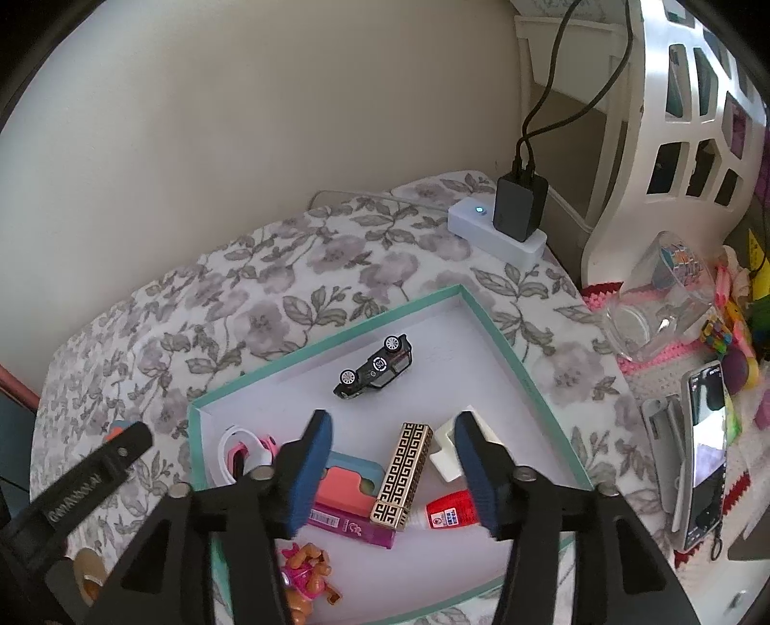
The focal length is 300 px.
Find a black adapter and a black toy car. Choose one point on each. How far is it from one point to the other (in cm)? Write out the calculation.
Black adapter: at (519, 200), depth: about 24.1 cm
Black toy car: at (391, 359), depth: about 23.2 cm
Offset in the image plane: about 19.2 cm
Depth offset = 24.1 - 23.2 = 0.9 cm
Total distance = sqrt(offset in the image plane^2 + depth offset^2) = sqrt(19.2^2 + 0.9^2) = 19.2 cm
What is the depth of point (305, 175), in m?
0.406
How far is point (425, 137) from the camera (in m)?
0.392
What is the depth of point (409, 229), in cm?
35.7
